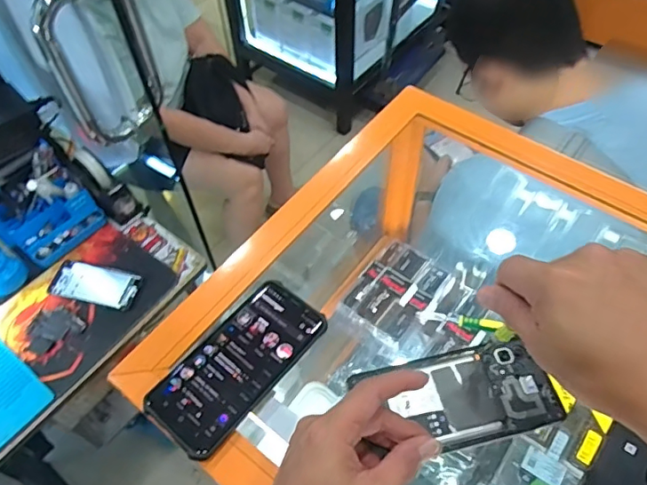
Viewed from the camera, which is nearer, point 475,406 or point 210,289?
point 475,406

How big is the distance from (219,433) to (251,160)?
1.160 m

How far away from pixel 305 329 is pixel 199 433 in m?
0.115

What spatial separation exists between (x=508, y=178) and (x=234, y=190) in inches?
32.69

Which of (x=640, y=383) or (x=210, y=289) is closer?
(x=640, y=383)

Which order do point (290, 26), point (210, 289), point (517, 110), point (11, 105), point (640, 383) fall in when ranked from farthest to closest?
point (290, 26)
point (11, 105)
point (517, 110)
point (210, 289)
point (640, 383)

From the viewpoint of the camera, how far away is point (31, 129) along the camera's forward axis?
3.024 ft

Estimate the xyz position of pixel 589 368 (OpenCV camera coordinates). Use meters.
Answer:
(0.135, 0.064, 0.263)

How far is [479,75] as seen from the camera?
81.2 centimetres

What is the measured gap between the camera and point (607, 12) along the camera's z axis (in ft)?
7.243

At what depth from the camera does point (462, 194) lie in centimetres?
80.7

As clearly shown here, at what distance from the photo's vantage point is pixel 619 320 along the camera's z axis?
259mm

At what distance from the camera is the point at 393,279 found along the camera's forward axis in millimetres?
730

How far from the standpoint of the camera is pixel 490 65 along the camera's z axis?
0.795 meters

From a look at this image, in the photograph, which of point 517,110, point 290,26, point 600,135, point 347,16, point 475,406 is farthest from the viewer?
point 290,26

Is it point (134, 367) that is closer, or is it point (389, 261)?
point (134, 367)

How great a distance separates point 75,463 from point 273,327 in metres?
1.231

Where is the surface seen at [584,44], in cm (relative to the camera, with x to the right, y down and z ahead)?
(37.2, -28.2, 74.0)

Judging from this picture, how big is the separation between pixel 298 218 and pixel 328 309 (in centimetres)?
25.9

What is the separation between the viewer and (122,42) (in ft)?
2.839

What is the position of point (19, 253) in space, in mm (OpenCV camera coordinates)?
(-547, 20, 934)

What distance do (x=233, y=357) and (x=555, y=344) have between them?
0.251 metres

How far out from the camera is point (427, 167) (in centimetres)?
111.9
